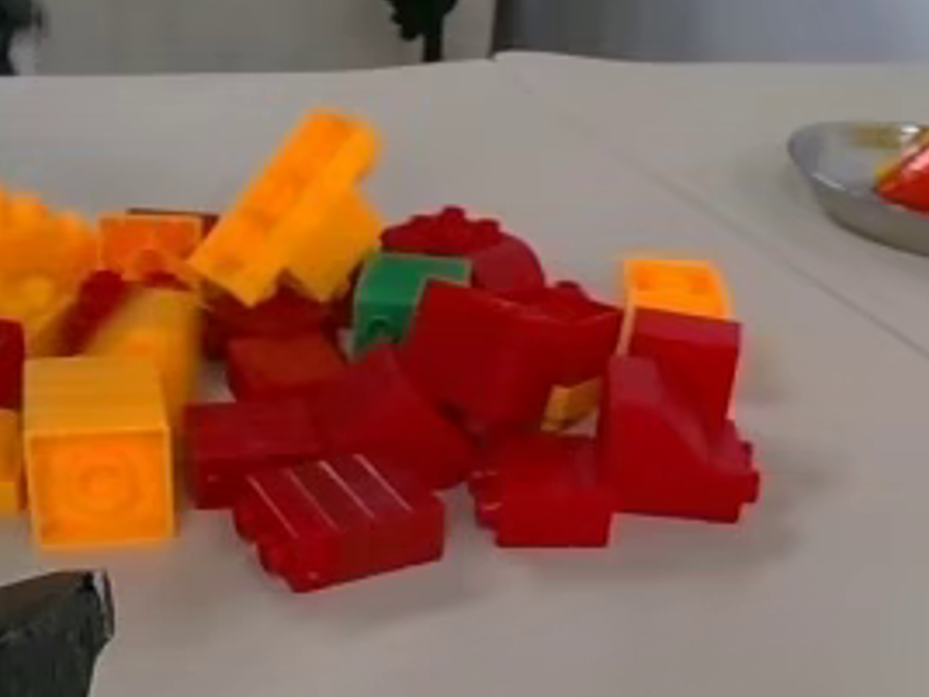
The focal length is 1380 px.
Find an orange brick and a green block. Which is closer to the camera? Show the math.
Orange brick: at (98, 424), depth ≈ 30.8 cm
Green block: at (389, 279), depth ≈ 39.6 cm
Compare the depths: 30.8 < 39.6
Answer: orange brick
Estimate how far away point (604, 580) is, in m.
0.33
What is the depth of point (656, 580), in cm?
33.3
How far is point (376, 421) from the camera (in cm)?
34.5
